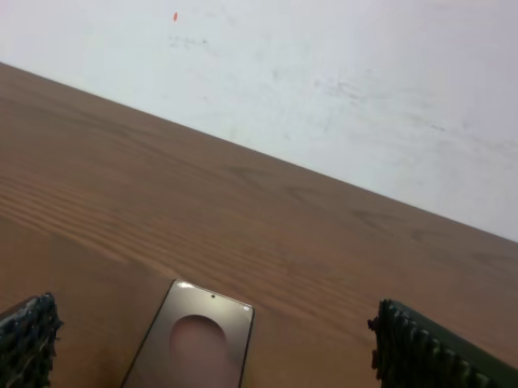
<question>Give me the range from the camera to the phone. (Unit: inches) Leave out the unit.</question>
<answer>10.4</answer>
<question>image from the wrist: is it up or down to get on the phone</question>
<answer>down</answer>
<question>Side offset from my fingertips to the phone? (Unit: inches)</question>
<answer>left: 0.9</answer>
